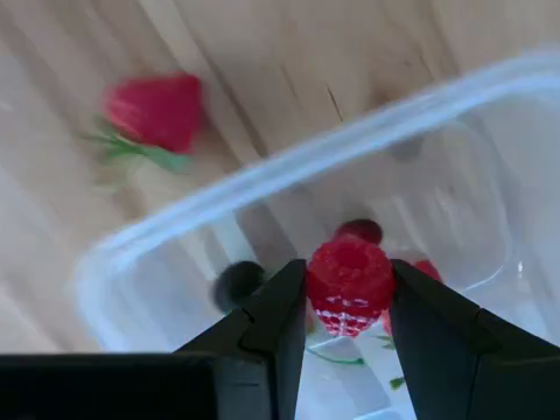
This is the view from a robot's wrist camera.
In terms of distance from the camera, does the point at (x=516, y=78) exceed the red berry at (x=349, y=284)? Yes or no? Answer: Yes
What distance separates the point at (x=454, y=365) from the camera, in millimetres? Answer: 63 mm
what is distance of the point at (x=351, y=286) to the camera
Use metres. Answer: 0.089 m
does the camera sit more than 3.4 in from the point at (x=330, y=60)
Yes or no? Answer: Yes
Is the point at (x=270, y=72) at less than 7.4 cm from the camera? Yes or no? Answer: No
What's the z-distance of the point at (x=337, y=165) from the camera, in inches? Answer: 6.2 in
